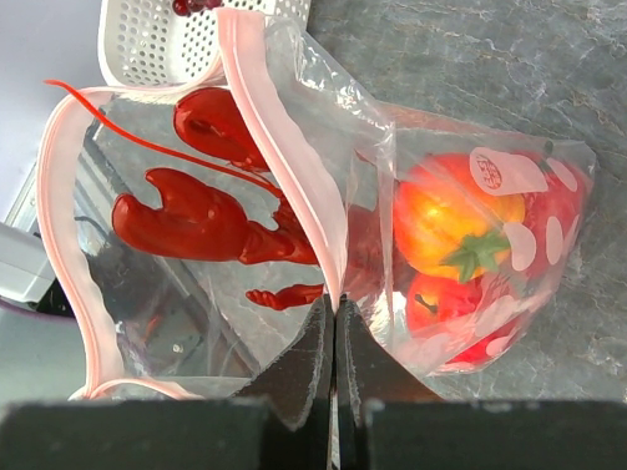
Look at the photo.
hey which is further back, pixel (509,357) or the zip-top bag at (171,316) The zip-top bag at (171,316)
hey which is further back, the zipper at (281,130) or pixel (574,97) Pixel (574,97)
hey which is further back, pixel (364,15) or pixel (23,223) Pixel (23,223)
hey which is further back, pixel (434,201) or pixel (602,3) Pixel (602,3)
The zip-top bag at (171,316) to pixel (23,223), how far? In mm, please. 362 millimetres
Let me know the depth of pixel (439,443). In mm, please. 31 millimetres
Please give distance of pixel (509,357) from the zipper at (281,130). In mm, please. 315 millimetres
